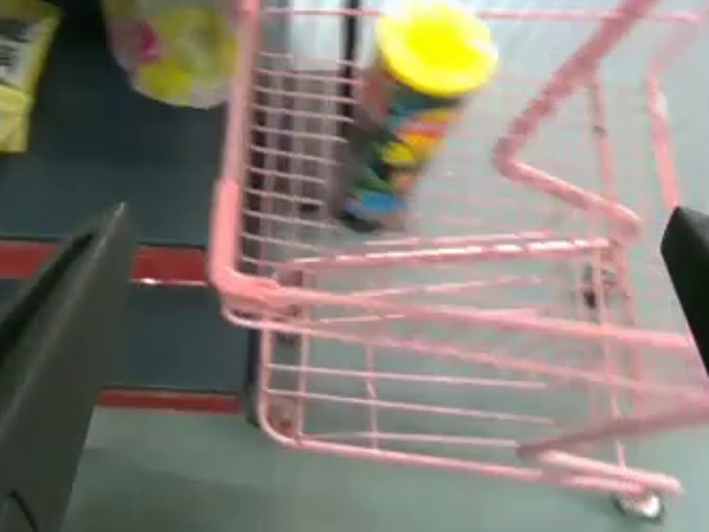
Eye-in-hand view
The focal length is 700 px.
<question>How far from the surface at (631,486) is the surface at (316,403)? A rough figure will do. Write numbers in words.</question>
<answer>four hundred eighty-eight millimetres</answer>
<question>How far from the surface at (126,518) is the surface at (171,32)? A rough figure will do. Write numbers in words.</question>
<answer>seven hundred forty-seven millimetres</answer>
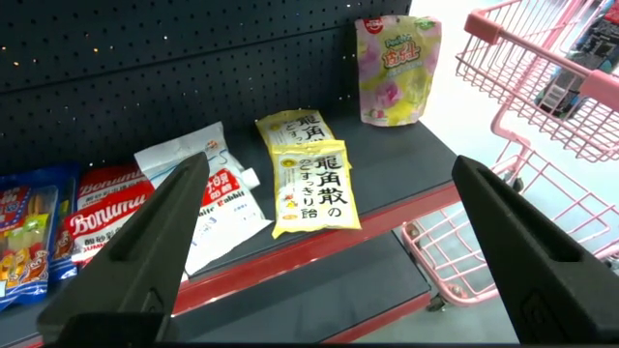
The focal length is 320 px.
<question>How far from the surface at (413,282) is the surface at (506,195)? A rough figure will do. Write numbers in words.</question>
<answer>eight hundred six millimetres</answer>
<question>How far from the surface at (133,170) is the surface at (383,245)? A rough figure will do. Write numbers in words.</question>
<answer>six hundred fifty-four millimetres</answer>
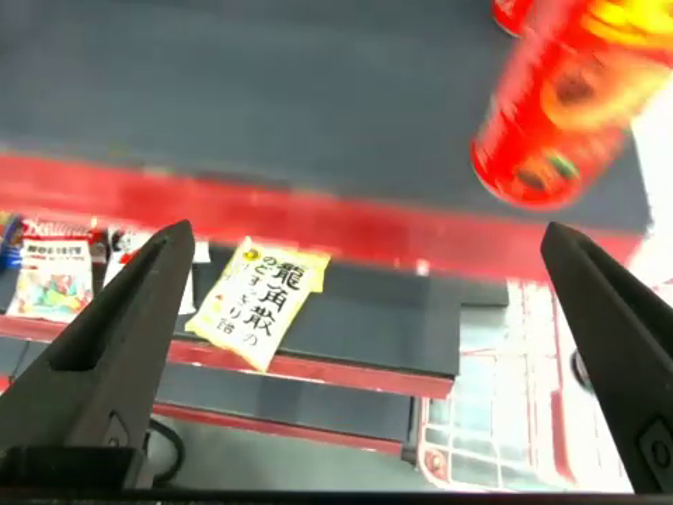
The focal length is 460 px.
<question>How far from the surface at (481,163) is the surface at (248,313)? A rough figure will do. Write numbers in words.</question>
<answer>four hundred forty-two millimetres</answer>
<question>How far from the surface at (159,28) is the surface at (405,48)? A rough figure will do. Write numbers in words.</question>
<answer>one hundred seventy millimetres</answer>
